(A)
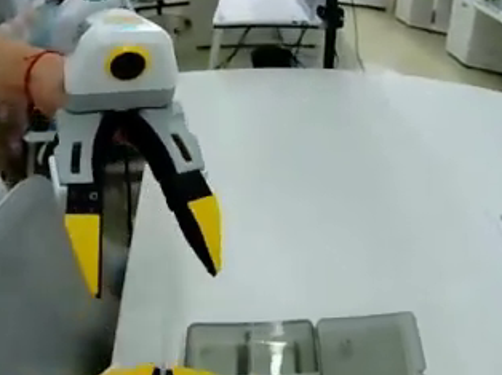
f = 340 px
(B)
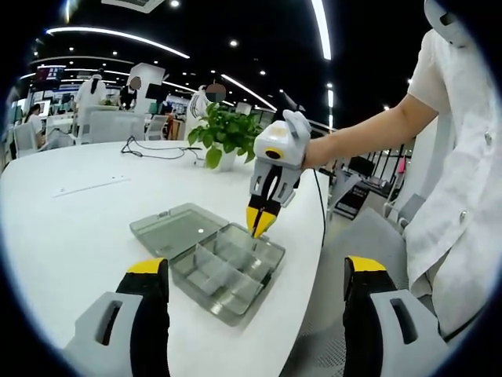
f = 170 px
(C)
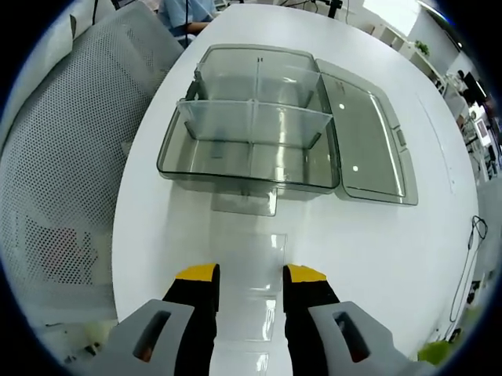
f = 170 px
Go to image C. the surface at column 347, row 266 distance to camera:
121 millimetres
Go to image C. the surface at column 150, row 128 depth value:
152 millimetres
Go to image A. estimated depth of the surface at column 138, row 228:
415 millimetres
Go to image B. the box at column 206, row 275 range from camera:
228 millimetres
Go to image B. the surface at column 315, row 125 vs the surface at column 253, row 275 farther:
The surface at column 315, row 125
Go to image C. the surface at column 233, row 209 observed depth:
133 millimetres
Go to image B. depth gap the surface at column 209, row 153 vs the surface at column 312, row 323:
492 millimetres
